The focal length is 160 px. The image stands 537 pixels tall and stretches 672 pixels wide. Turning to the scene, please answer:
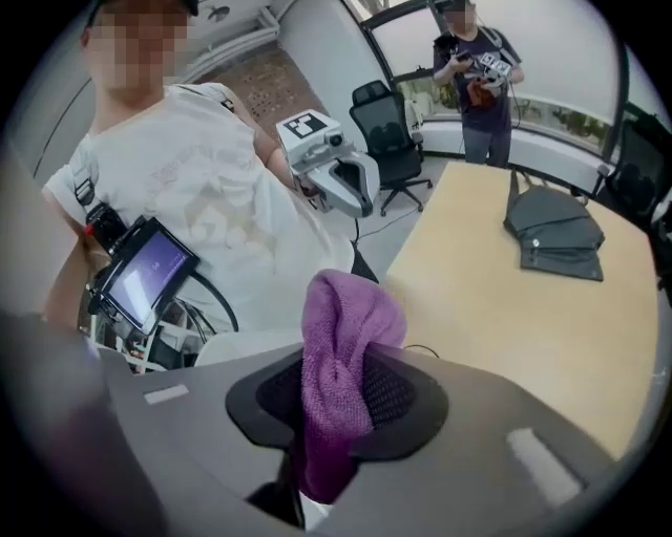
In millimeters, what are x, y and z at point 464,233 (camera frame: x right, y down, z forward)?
(383, -95, 402)

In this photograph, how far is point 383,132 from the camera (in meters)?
1.26

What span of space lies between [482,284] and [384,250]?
3.576 feet

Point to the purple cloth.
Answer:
(342, 363)

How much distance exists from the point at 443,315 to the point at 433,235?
0.25 metres

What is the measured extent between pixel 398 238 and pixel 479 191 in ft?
3.11

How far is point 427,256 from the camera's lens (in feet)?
1.42

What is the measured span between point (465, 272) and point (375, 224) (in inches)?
51.40

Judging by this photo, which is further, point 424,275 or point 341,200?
point 424,275

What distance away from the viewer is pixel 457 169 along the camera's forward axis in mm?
526

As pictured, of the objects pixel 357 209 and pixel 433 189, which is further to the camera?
pixel 433 189

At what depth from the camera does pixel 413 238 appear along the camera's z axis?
48.6 cm

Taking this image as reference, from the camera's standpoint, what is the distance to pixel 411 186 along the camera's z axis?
1623 millimetres

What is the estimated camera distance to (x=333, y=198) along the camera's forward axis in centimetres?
18.9

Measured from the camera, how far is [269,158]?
0.35 m

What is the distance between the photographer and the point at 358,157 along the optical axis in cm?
20.2

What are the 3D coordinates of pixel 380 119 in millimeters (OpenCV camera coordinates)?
(399, -1366, 1150)

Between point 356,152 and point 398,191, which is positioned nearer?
point 356,152
